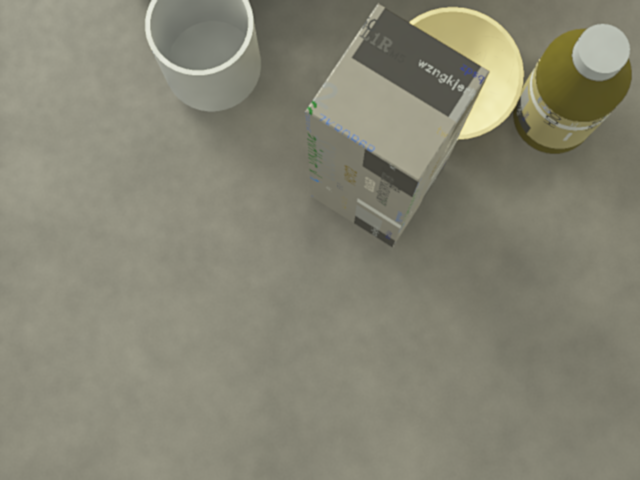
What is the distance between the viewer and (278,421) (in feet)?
2.17

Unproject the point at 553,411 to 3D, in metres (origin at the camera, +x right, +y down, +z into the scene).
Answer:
(0.158, 0.116, 0.661)

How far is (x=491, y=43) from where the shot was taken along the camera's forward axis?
689 mm

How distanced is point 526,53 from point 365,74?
24.9 centimetres

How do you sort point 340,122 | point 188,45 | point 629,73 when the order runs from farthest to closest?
point 188,45 > point 629,73 > point 340,122

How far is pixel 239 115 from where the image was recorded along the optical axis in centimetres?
69.8

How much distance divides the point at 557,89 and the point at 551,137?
0.06 m

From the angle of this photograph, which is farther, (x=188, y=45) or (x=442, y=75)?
(x=188, y=45)

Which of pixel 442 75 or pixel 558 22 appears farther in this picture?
pixel 558 22

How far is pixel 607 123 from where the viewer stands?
27.38 inches

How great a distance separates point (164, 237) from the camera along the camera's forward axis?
683mm

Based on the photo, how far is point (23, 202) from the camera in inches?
27.09

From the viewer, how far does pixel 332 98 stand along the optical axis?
1.619 ft

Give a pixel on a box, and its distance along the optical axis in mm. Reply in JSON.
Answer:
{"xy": [388, 123], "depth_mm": 491}

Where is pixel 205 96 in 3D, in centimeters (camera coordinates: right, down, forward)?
(-7.8, -9.8, 66.6)

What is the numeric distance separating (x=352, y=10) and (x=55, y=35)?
217 mm

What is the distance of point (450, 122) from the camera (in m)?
0.49

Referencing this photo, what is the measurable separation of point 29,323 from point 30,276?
0.107 ft
